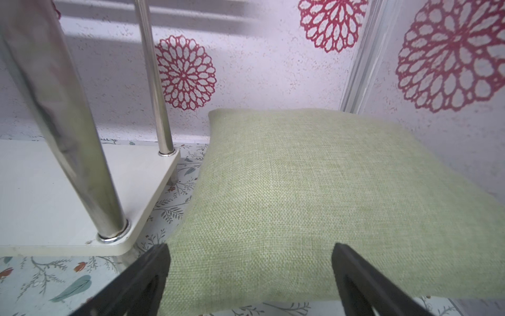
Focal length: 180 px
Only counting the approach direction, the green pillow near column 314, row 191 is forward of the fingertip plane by 8 cm.
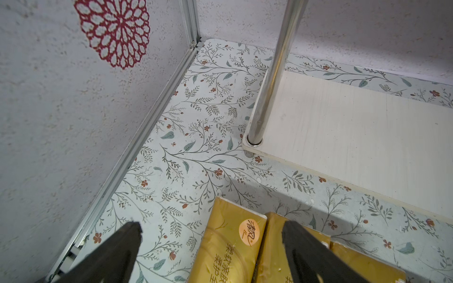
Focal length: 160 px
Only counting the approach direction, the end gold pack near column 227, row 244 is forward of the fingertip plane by 7 cm.
